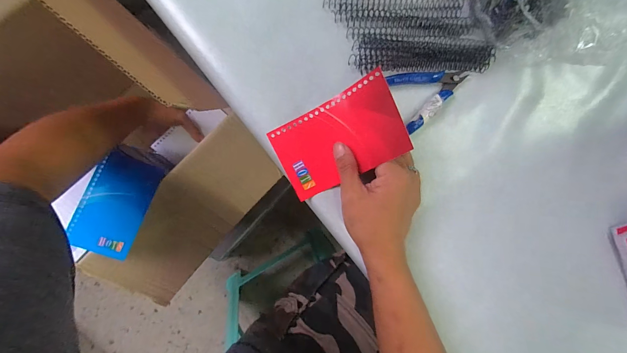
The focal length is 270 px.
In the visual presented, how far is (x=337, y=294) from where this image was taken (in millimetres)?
431

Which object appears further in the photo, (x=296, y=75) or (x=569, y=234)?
(x=569, y=234)

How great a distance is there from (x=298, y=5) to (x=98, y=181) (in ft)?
1.106

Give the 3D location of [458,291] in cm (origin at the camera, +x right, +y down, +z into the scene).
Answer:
(16.2, 12.9, 30.0)

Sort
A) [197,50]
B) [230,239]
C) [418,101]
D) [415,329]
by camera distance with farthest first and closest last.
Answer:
[230,239]
[418,101]
[197,50]
[415,329]

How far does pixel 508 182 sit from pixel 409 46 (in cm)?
20.1

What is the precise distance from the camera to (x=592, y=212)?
0.336 metres

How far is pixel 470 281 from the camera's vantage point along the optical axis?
1.004 ft

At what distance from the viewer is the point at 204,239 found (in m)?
0.435

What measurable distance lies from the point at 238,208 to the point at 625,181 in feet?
1.764

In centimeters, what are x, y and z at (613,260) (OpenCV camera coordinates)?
(36.8, 10.3, 32.9)

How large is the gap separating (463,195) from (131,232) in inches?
16.78

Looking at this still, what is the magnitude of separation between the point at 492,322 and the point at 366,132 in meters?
0.271

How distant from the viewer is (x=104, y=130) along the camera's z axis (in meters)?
0.306

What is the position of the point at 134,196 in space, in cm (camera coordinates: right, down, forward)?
(-24.6, 2.7, 36.8)

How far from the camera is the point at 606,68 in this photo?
1.172ft

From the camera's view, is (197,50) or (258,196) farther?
(258,196)

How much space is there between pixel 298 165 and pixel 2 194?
22.0 cm

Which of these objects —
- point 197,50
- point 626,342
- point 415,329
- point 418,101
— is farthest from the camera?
point 626,342

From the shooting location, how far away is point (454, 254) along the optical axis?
0.302 m

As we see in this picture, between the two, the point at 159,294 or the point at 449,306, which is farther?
the point at 159,294

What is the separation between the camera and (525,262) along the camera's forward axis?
323mm

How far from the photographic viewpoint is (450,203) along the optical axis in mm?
308
